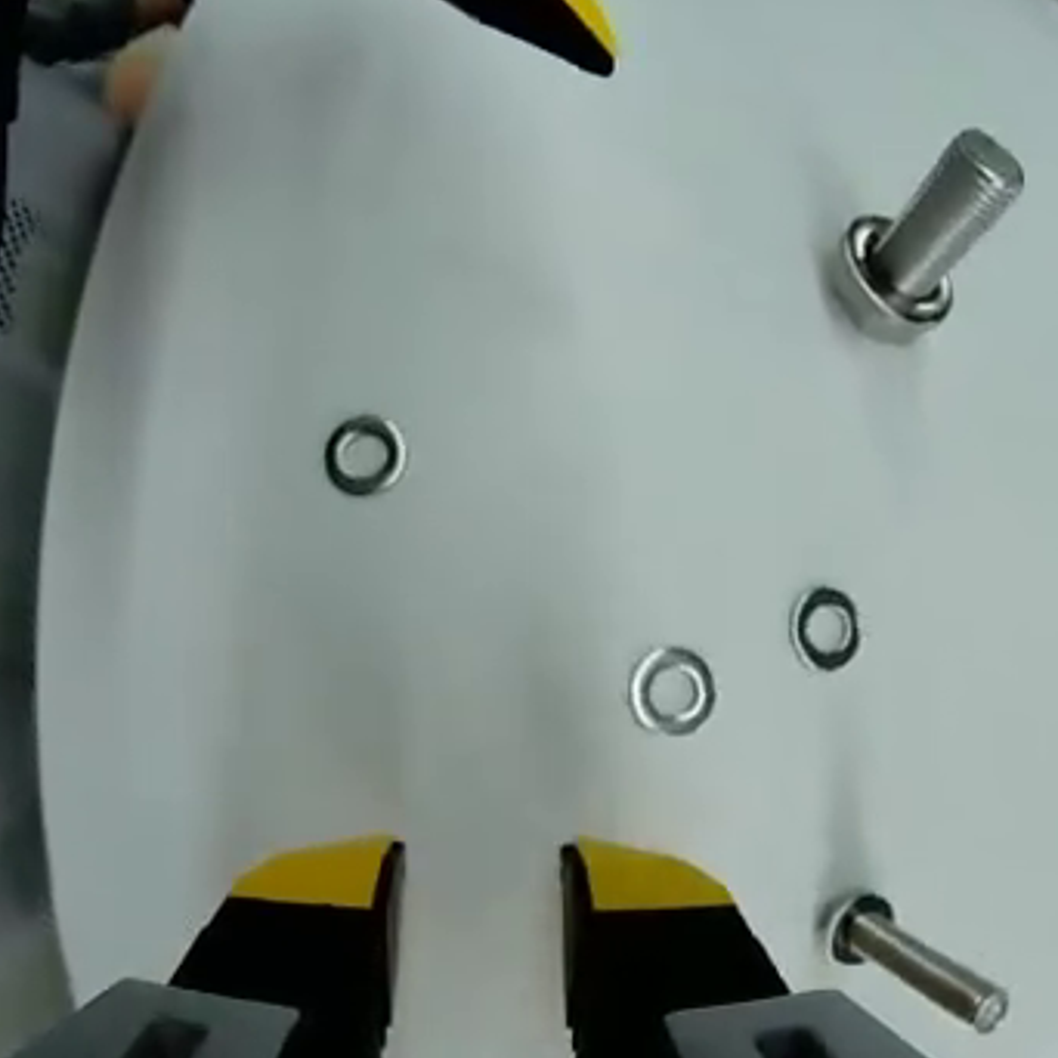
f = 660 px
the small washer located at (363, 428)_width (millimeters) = 19
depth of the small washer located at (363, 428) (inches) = 6.0
